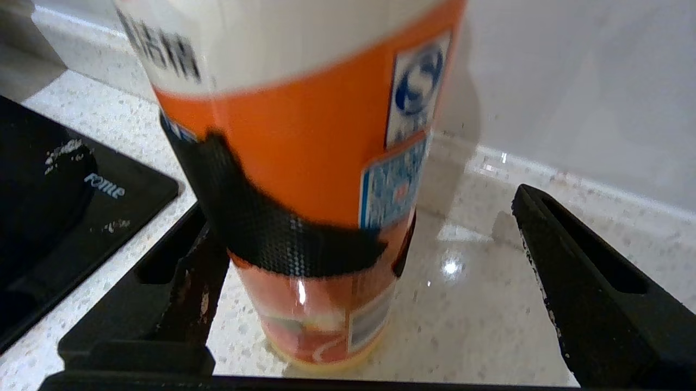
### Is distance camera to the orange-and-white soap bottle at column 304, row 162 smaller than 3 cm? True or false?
False

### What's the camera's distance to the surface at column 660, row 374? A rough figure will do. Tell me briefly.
6 cm, roughly.

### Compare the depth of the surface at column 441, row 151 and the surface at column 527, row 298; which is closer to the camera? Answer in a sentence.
The surface at column 527, row 298 is closer.

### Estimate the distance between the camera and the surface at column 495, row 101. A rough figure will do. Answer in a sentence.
That's 18 cm.

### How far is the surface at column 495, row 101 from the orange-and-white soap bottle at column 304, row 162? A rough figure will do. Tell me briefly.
About 15 cm.

